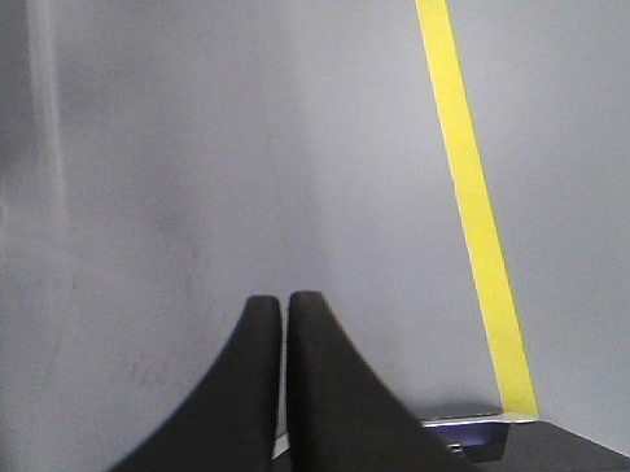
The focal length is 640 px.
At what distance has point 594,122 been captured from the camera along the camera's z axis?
1.094 metres

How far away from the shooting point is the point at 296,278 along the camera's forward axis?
104.3 centimetres

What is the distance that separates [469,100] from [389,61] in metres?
0.153

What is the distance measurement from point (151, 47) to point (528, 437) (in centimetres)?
84.3

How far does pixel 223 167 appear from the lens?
3.505ft

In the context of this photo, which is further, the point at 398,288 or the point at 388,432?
the point at 398,288

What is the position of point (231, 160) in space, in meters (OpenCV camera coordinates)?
(-0.141, -0.128, 1.069)

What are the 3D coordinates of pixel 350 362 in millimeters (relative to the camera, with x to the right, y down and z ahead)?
(6, 21, 109)

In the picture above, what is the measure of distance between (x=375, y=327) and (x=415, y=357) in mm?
78

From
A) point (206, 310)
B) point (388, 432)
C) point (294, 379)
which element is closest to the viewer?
point (388, 432)

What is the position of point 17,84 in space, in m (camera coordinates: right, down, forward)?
(-0.520, -0.264, 1.085)

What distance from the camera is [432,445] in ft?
0.280

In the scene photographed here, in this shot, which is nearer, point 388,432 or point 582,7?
point 388,432

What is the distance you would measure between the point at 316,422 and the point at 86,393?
101.3 cm

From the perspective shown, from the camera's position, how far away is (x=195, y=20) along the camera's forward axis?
3.621 ft

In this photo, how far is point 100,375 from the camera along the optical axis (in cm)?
101.8

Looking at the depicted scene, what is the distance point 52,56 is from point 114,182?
26.3cm

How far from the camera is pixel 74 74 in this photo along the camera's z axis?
1090 millimetres

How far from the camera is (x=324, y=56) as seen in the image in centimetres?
110.1

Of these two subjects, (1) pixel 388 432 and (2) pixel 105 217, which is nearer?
(1) pixel 388 432

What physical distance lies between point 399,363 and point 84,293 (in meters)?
0.517

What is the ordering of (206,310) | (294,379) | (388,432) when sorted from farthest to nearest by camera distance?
(206,310) → (294,379) → (388,432)

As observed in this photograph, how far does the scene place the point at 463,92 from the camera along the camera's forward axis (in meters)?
1.097
